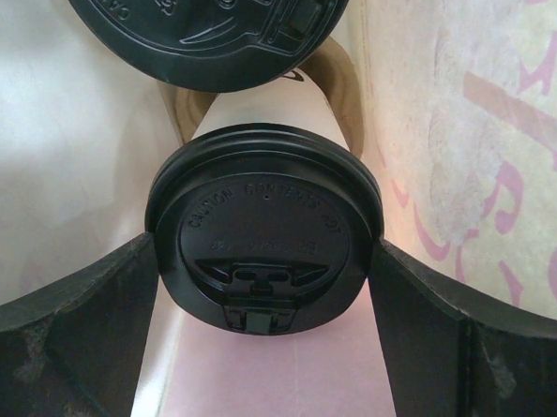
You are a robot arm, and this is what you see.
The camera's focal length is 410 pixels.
**Question:** What width must the gripper clear to close on the black lid seen at (263, 210)?
**Answer:** around 8cm

**Question:** What's the z-distance of the black lid seen at (263, 210) from the camera?
**Answer:** around 13cm

